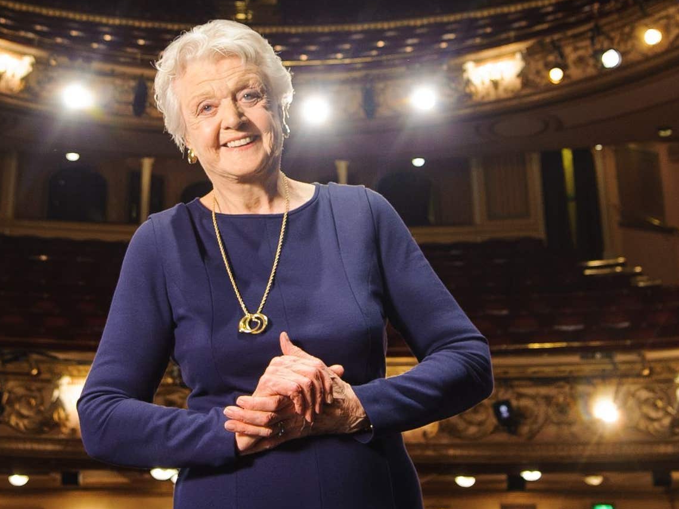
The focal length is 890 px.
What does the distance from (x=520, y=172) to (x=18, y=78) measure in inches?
388

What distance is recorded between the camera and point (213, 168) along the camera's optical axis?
1198mm

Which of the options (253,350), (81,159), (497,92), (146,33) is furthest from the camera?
(81,159)

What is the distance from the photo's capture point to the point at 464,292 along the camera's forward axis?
11.6 metres

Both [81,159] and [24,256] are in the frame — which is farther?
[81,159]

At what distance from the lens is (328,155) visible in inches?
506

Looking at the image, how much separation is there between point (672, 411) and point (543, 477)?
159 inches

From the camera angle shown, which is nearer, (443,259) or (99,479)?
(99,479)

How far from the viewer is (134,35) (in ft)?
44.4

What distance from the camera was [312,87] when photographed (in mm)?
11811

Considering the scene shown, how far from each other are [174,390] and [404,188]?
9617 millimetres

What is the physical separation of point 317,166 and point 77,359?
30.7 feet

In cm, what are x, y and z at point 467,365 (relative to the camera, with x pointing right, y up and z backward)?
(15, -13, -108)

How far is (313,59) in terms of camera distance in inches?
478

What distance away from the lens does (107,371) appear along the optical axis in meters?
1.08

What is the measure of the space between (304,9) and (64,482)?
9.87 m

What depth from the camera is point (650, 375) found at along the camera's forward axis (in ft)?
29.3

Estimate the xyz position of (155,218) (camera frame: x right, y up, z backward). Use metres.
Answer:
(-0.26, 0.05, -1.23)

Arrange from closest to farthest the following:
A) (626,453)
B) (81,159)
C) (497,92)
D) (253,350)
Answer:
(253,350)
(626,453)
(497,92)
(81,159)

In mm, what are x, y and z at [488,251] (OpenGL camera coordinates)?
(2468, 44, -15273)

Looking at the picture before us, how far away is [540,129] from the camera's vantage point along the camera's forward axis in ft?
40.2

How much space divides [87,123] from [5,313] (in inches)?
116
